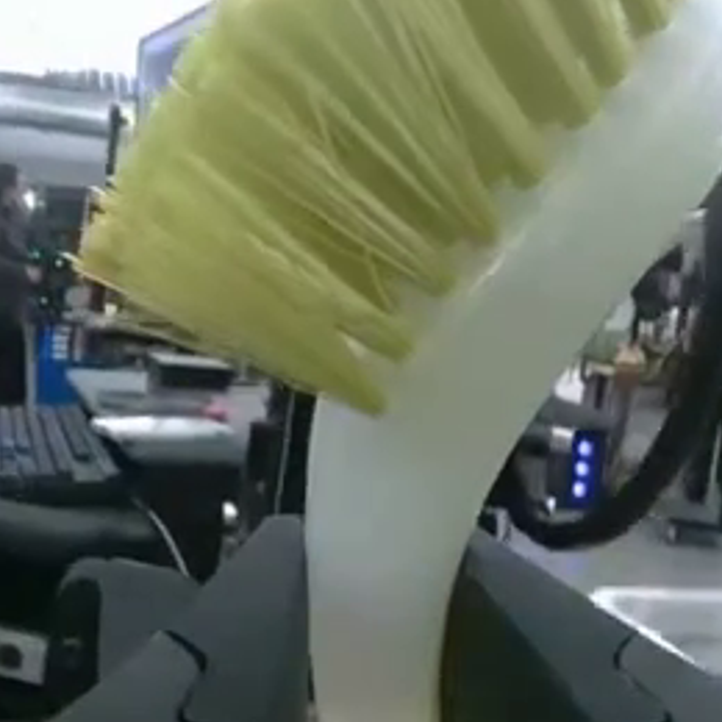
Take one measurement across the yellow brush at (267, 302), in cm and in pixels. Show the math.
Actual size ≈ 4.8 cm
Edges: (93, 232), (531, 408)
Size in the image = sqrt((531 - 93)^2 + (408 - 232)^2) = 472 px
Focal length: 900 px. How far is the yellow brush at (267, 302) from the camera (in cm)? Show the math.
Depth = focal length * actual size / size in the image = 900 * 4.8 / 472 = 9.2 cm
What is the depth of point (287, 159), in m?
0.088
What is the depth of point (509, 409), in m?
0.092
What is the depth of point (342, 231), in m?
0.090
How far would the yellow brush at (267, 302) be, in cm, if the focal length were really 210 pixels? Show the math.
Depth = focal length * actual size / size in the image = 210 * 4.8 / 472 = 2.1 cm
